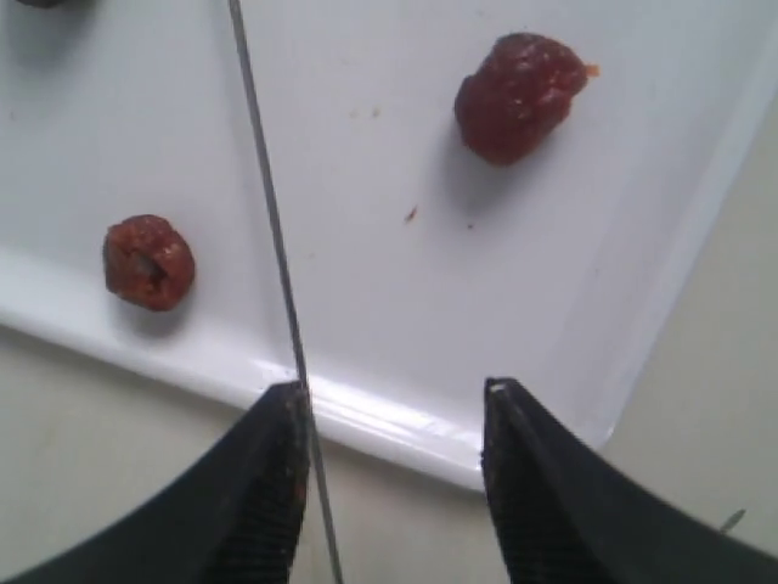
Say the thin metal skewer at pixel (x=238, y=27) is blown leftward. Does it drift toward the middle or the edge of the image? Answer: the edge
The white tray at pixel (x=125, y=122) should sit in the middle of the final image. Adding canvas is not allowed, only trimming: which side, right or left? Answer: right
For someone facing the lens head-on, which arm, left or right, could reach the thin metal skewer at pixel (x=238, y=27) without crossing their body? Answer: right
